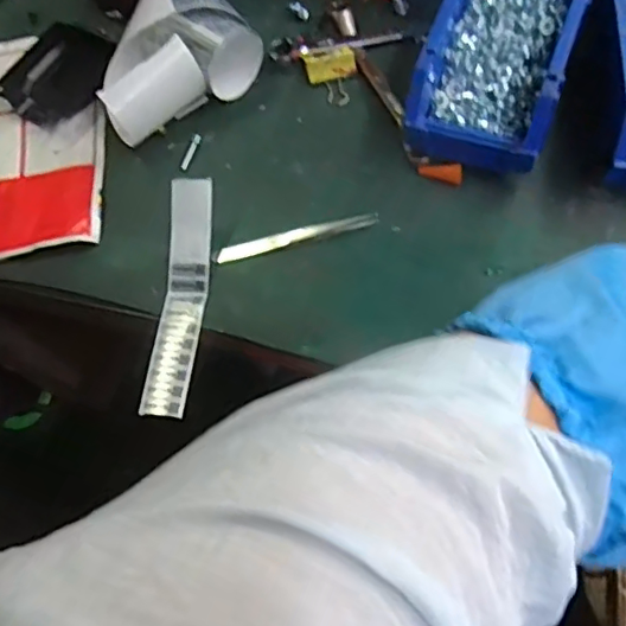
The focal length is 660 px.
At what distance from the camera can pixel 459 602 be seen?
153 millimetres

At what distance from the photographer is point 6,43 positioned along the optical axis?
2.075ft

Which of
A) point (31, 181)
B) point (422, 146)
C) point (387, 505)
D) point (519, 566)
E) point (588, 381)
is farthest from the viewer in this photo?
point (31, 181)

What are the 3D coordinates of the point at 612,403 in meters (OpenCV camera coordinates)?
(0.088, 0.027, 0.194)

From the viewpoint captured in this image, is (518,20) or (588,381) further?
(518,20)

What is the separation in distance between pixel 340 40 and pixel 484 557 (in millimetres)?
523

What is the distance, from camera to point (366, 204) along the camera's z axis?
522 mm

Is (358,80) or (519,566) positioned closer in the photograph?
(519,566)

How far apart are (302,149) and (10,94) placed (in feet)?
0.882

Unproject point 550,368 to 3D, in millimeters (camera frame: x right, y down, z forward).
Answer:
(72, 17, 200)

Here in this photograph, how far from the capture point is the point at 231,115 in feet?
1.877

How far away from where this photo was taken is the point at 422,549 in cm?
15.0

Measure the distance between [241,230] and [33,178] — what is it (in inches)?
7.66

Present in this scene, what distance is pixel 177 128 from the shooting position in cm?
56.9

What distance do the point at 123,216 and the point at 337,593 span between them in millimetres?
451

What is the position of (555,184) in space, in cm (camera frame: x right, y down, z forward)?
(18.6, -9.9, 50.6)

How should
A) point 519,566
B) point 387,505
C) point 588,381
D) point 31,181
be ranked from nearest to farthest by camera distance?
point 387,505 < point 519,566 < point 588,381 < point 31,181

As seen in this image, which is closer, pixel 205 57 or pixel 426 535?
pixel 426 535

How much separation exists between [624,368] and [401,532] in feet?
0.305

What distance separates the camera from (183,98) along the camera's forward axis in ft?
1.837

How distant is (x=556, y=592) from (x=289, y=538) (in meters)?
0.088

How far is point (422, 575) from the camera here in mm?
147

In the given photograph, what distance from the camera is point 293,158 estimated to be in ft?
1.804
